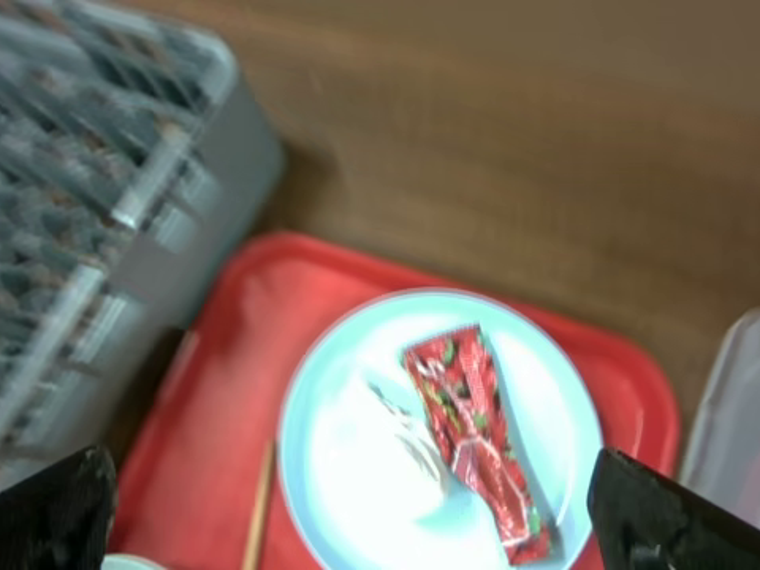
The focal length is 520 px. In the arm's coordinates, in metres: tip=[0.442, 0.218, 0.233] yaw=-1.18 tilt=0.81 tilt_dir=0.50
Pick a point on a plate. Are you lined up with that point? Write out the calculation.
Plate: pixel (353, 532)
Where the gripper would land, going straight down: (392, 482)
Offset right in the image ≈ -0.024 m
Offset up in the image ≈ -0.028 m
Image right, in the arm's axes = (cos(yaw), sin(yaw)) = (cos(-1.18), sin(-1.18)) = (0.381, -0.925)
Image up, in the arm's axes = (-sin(yaw), cos(yaw)) = (0.925, 0.381)
Move = offset right * image right + offset up * image up = -0.024 * (0.381, -0.925) + (-0.028) * (0.925, 0.381) = (-0.035, 0.012) m
Goal = tip + move = (0.442, 0.218) + (-0.035, 0.012) = (0.407, 0.230) m
Length of the move = sqrt((-0.035)^2 + 0.012^2) = 0.037 m
Lined up (within 0.02 m)? 0.037 >= 0.02, so no
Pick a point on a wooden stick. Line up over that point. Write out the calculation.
Wooden stick: pixel (255, 532)
Where the gripper would land, going straight down: (392, 482)
Offset right in the image ≈ -0.083 m
Offset up in the image ≈ -0.029 m
Image right, in the arm's axes = (cos(yaw), sin(yaw)) = (cos(-1.18), sin(-1.18)) = (0.381, -0.925)
Image up, in the arm's axes = (-sin(yaw), cos(yaw)) = (0.925, 0.381)
Move = offset right * image right + offset up * image up = -0.083 * (0.381, -0.925) + (-0.029) * (0.925, 0.381) = (-0.058, 0.066) m
Goal = tip + move = (0.442, 0.218) + (-0.058, 0.066) = (0.384, 0.284) m
Length of the move = sqrt((-0.058)^2 + 0.066^2) = 0.088 m
Lined up already (within 0.02 m)? 0.088 >= 0.02, so no
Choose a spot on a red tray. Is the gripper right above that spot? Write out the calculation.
Red tray: pixel (295, 282)
Where the gripper would land, going straight down: (392, 482)
Offset right in the image ≈ -0.068 m
Offset up in the image ≈ 0.133 m
Image right, in the arm's axes = (cos(yaw), sin(yaw)) = (cos(-1.18), sin(-1.18)) = (0.381, -0.925)
Image up, in the arm's axes = (-sin(yaw), cos(yaw)) = (0.925, 0.381)
Move = offset right * image right + offset up * image up = -0.068 * (0.381, -0.925) + 0.133 * (0.925, 0.381) = (0.097, 0.114) m
Goal = tip + move = (0.442, 0.218) + (0.097, 0.114) = (0.539, 0.332) m
Length of the move = sqrt(0.097^2 + 0.114^2) = 0.150 m
Lined up (within 0.02 m)? 0.150 >= 0.02, so no
